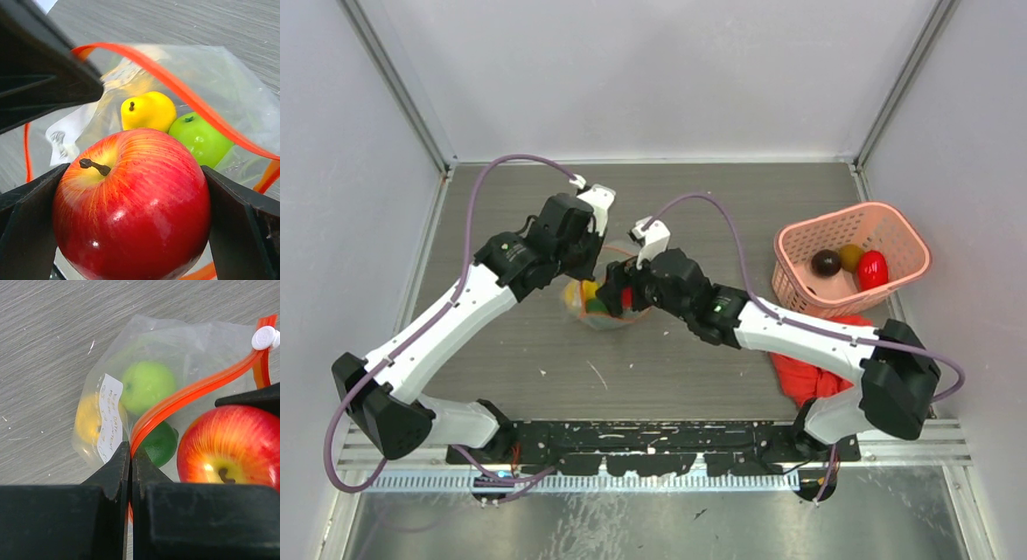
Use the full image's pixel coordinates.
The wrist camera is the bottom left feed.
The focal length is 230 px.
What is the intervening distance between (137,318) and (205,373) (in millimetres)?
135

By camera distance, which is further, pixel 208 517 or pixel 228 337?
pixel 228 337

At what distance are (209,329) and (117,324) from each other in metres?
0.141

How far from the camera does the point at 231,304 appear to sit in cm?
35.0

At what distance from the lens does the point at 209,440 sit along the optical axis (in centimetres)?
14.1

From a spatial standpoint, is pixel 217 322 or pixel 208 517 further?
pixel 217 322

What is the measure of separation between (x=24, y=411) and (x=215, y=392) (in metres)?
0.308

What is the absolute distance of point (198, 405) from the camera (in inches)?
14.27

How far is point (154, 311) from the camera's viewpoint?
353 mm

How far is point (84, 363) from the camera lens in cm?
36.1

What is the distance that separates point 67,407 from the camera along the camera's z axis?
36.7cm

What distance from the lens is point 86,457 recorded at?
1.227ft

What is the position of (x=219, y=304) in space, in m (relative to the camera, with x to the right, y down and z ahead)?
(0.120, -0.175, 0.351)

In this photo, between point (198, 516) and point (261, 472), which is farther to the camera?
point (261, 472)

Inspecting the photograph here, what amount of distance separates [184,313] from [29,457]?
1.117ft

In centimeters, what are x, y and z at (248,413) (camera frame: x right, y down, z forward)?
(6.4, -0.4, 13.7)

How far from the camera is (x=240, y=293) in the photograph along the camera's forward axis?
1.144ft
